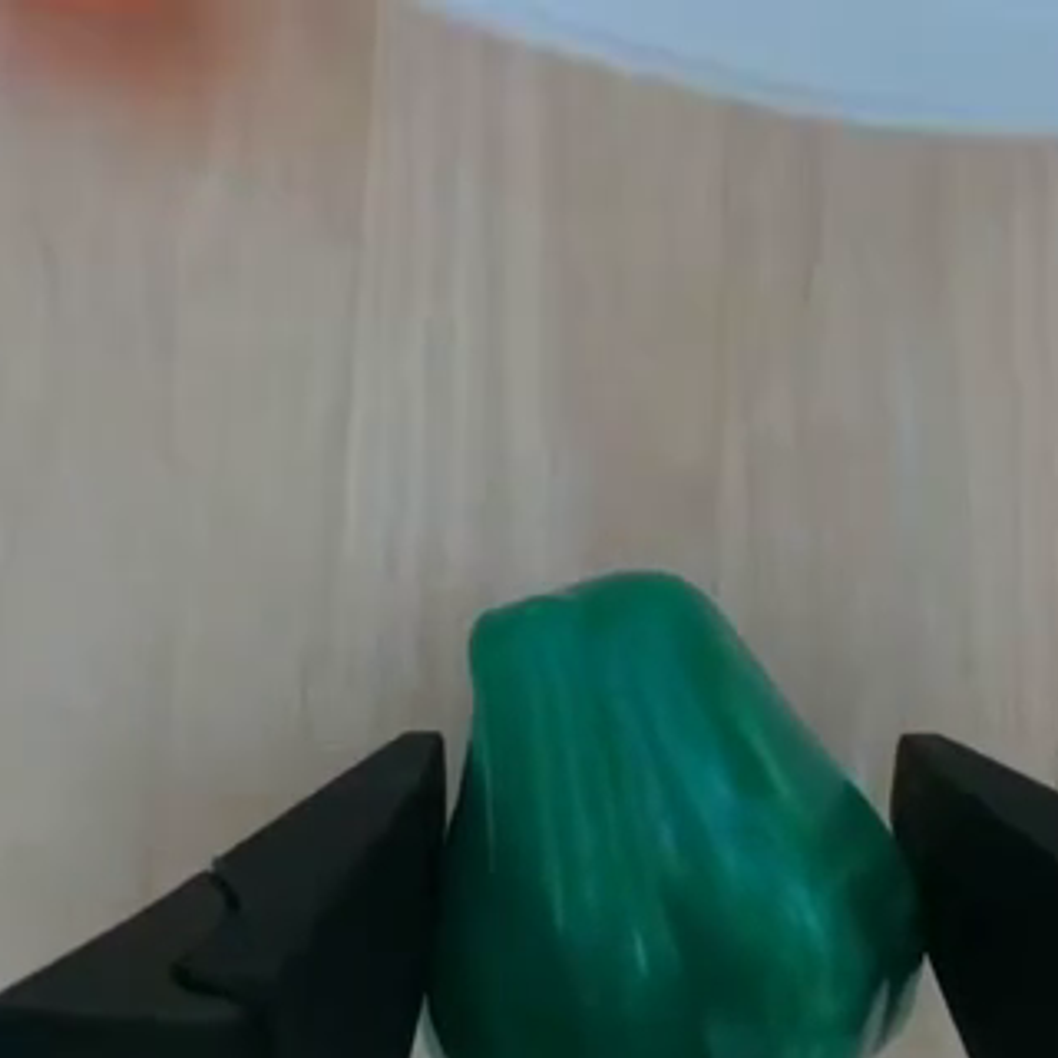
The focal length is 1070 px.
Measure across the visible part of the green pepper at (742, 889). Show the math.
True size ≈ 4.2 cm
Edges: (444, 860), (914, 907)
Size in pixels = √((914 − 444)² + (907 − 860)²) = 472 px
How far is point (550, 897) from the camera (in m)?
0.088
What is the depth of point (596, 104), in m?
0.138
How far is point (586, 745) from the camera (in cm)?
9.4
